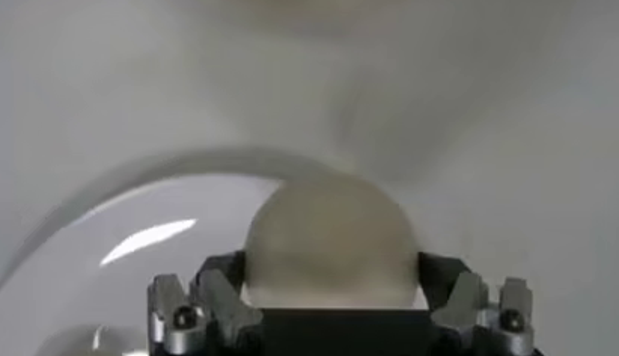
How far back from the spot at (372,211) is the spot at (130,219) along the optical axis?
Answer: 11.7 cm
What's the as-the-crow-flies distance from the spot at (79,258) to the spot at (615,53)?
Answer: 46.7 cm
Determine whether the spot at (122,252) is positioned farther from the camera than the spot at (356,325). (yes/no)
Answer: yes
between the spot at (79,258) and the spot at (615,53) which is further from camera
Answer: the spot at (615,53)
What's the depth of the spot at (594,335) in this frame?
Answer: 39.3 cm
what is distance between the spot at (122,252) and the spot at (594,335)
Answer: 36.3 cm
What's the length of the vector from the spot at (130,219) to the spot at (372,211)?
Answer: 19.5 cm
